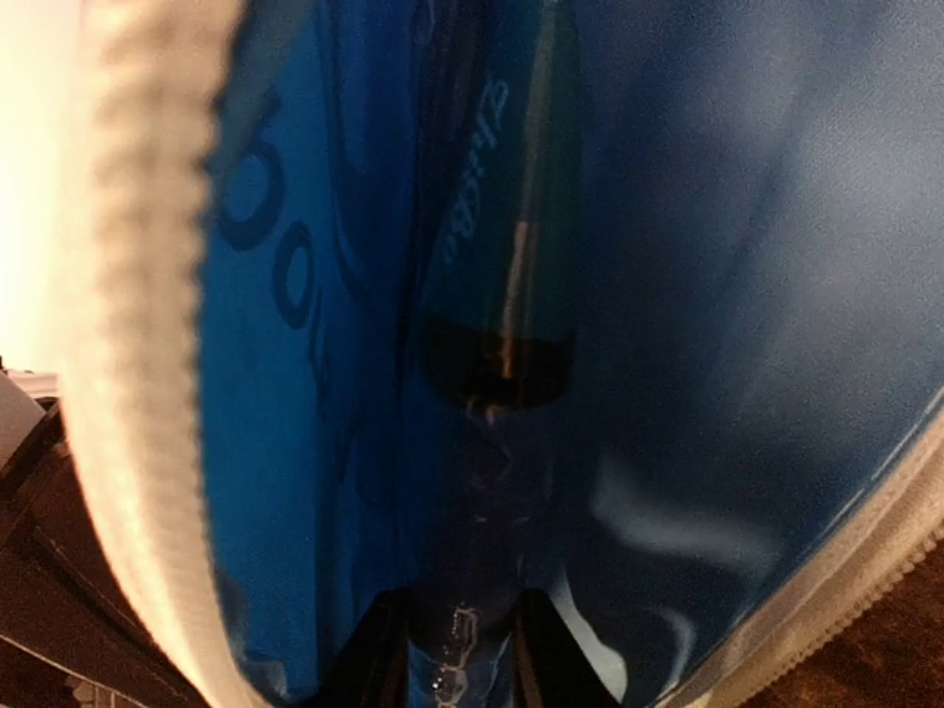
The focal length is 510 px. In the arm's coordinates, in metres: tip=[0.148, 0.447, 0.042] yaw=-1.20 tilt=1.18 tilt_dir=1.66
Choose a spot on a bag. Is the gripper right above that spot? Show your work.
Bag: at (723, 483)
Going straight down, the gripper lands at: (460, 611)
Gap right in the picture ≈ 0.034 m
Gap up in the picture ≈ 0.037 m
Picture right, in the arm's axes = (cos(yaw), sin(yaw)) = (cos(-1.20), sin(-1.20)) = (0.362, -0.932)
Picture up, in the arm's axes = (-sin(yaw), cos(yaw)) = (0.932, 0.362)
Move = gap right · picture right + gap up · picture up = 0.034 · (0.362, -0.932) + 0.037 · (0.932, 0.362) = (0.047, -0.018) m
Goal = tip + move = (0.148, 0.447) + (0.047, -0.018) = (0.195, 0.429) m
Length of the move = √(0.047² + (-0.018)²) = 0.050 m
Lined up (within 0.02 m)? 0.050 ≥ 0.02, so no
